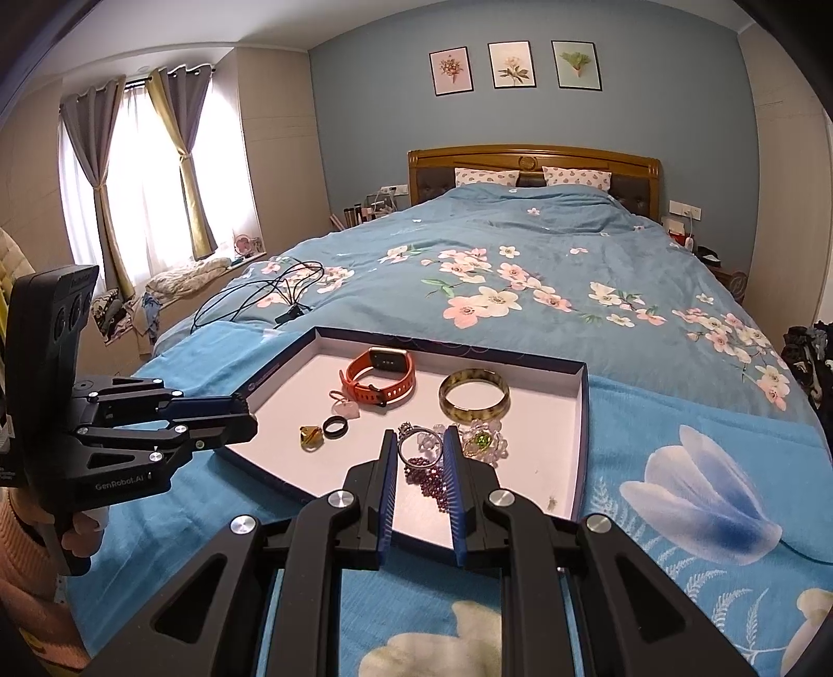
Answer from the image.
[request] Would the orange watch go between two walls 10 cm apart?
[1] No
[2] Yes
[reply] 2
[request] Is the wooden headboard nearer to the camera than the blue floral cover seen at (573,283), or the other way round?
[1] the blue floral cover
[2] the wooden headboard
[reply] 1
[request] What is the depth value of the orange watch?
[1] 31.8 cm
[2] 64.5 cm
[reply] 1
